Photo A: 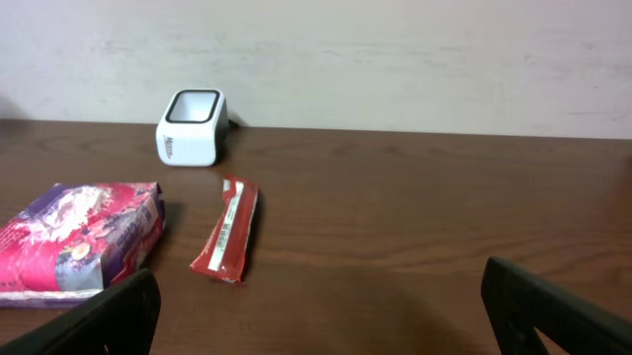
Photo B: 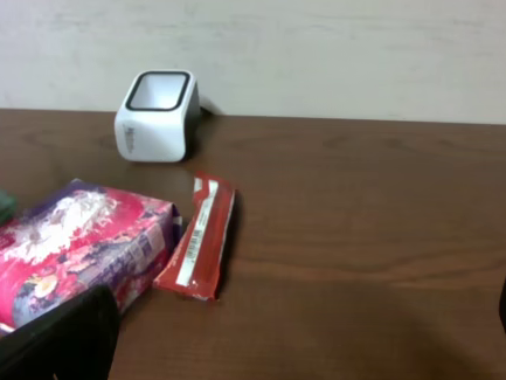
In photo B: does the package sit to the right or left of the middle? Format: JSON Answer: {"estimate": "left"}
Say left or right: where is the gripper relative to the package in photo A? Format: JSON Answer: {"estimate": "right"}
